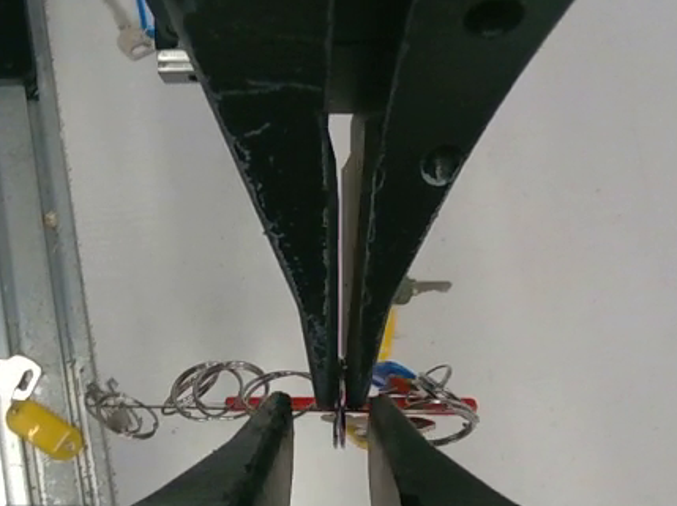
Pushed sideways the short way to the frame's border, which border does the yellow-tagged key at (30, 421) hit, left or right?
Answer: left
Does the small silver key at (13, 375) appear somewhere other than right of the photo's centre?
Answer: yes
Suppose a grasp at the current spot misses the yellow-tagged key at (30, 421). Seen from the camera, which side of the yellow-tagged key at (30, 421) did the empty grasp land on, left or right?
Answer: right
